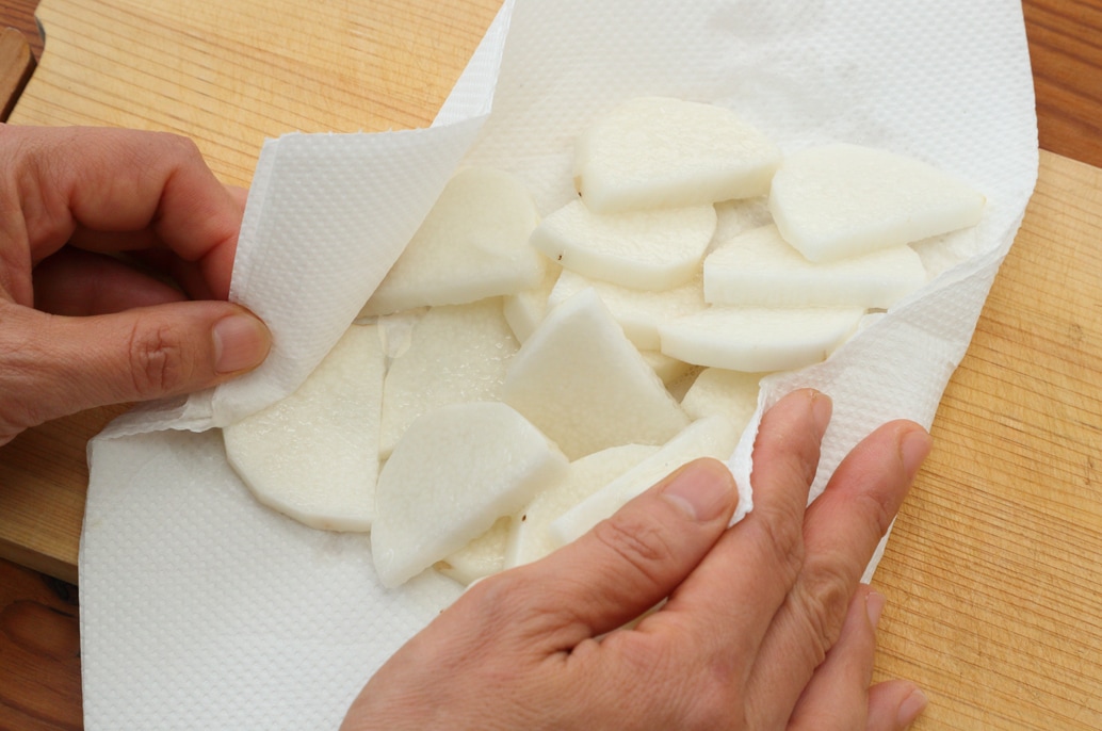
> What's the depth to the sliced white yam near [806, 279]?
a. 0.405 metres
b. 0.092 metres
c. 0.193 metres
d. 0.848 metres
a
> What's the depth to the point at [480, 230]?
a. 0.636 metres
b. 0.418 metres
b
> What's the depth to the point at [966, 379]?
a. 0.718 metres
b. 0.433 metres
b
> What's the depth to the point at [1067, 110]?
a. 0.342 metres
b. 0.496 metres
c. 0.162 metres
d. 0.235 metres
b
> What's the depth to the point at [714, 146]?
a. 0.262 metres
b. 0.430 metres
b
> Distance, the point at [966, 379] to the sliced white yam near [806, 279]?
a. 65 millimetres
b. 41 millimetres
a
